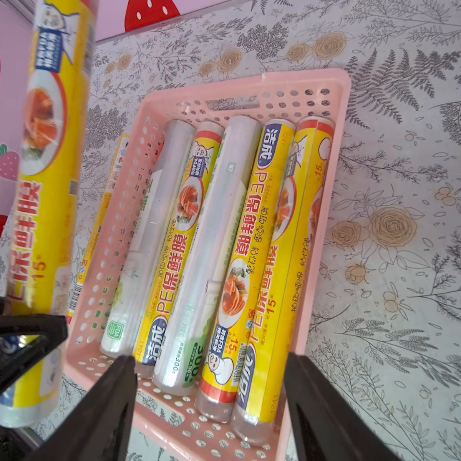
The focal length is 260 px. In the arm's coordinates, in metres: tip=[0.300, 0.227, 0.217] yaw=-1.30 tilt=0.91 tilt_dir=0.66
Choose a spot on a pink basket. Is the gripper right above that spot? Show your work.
Pink basket: pixel (287, 95)
Where the gripper would land: (296, 345)
Gap right in the image ≈ 0.027 m (measured parallel to the ground, though from here the point appears left of the landing spot)
Gap up in the image ≈ 0.226 m
Image right, in the arm's axes = (cos(yaw), sin(yaw)) = (cos(-1.30), sin(-1.30)) = (0.267, -0.964)
Image up, in the arm's axes = (-sin(yaw), cos(yaw)) = (0.964, 0.267)
Move = gap right · image right + gap up · image up = 0.027 · (0.267, -0.964) + 0.226 · (0.964, 0.267) = (0.225, 0.034) m
New position = tip + move = (0.300, 0.227) + (0.225, 0.034) = (0.525, 0.261) m
Distance to move = √(0.225² + 0.034²) = 0.228 m
Lined up (within 0.02 m)? 0.228 ≥ 0.02, so no
